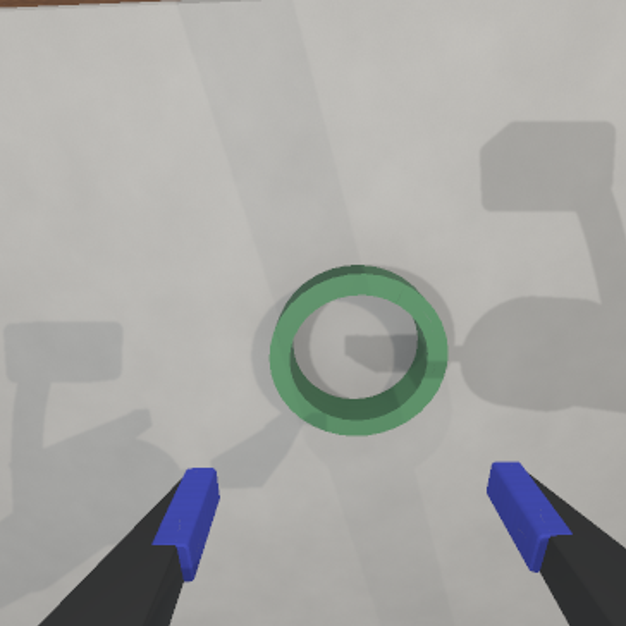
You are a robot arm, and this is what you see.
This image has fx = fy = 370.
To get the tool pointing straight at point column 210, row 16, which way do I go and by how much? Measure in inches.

Left: 2.3 inches / up: 6.1 inches

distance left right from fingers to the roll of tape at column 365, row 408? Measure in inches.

Right: 0.7 inches

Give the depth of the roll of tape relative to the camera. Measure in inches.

8.9 inches

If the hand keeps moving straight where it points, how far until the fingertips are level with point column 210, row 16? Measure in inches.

4.8 inches

